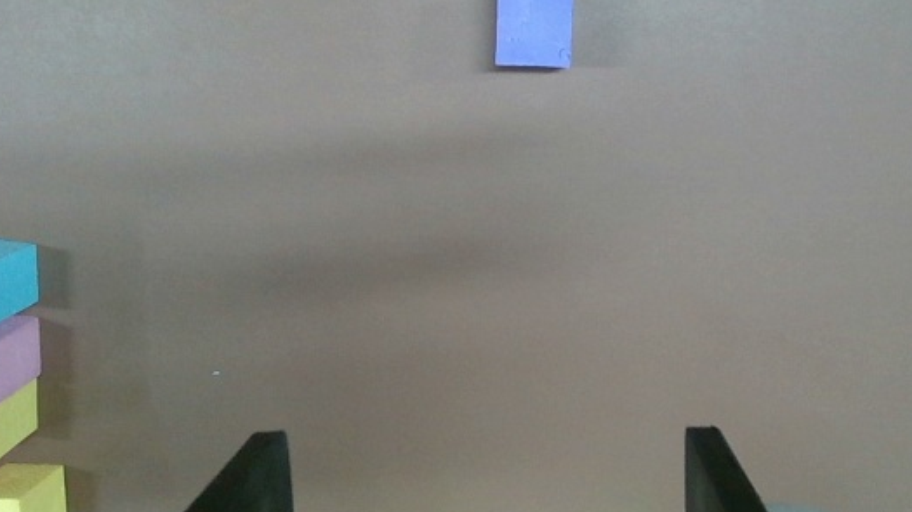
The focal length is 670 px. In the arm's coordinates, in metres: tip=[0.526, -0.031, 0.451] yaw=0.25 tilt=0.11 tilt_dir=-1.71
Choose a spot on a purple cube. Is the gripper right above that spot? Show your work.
Purple cube: at (535, 13)
Going straight down, the gripper lands at: (537, 150)
Offset right in the picture ≈ 0.002 m
Offset up in the picture ≈ 0.118 m
Picture right, in the arm's axes = (cos(yaw), sin(yaw)) = (cos(0.25), sin(0.25)) = (0.969, 0.247)
Picture up, in the arm's axes = (-sin(yaw), cos(yaw)) = (-0.247, 0.969)
Move = offset right * picture right + offset up * picture up = 0.002 * (0.969, 0.247) + 0.118 * (-0.247, 0.969) = (-0.027, 0.115) m
Goal = tip + move = (0.526, -0.031) + (-0.027, 0.115) = (0.499, 0.084) m
Distance to move = sqrt((-0.027)^2 + 0.115^2) = 0.118 m
Lined up (within 0.02 m)? 0.118 >= 0.02, so no
